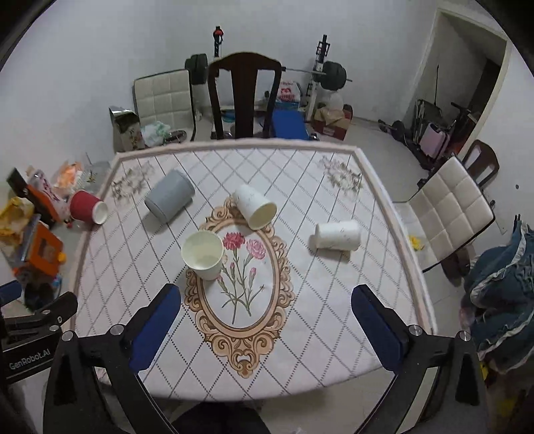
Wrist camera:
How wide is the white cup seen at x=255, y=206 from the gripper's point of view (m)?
0.065 m
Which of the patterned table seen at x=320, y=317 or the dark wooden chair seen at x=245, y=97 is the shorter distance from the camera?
the patterned table
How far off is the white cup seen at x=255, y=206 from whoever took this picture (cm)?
41.3 cm
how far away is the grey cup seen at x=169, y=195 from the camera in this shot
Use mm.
413 mm
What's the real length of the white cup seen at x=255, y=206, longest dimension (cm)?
10.5 cm
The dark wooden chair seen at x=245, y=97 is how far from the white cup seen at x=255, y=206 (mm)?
948 mm
